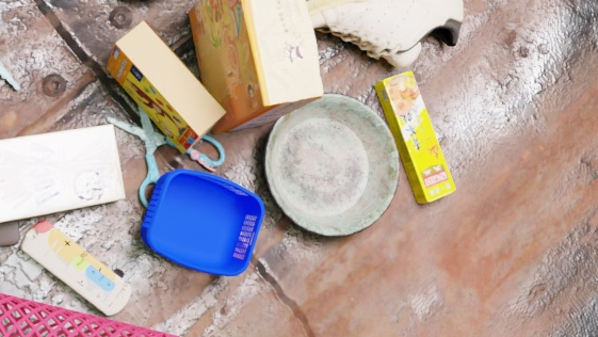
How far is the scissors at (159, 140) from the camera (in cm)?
105.4
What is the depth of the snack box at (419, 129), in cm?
112.7
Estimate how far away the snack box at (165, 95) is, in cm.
102.4
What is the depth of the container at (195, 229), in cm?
101.9
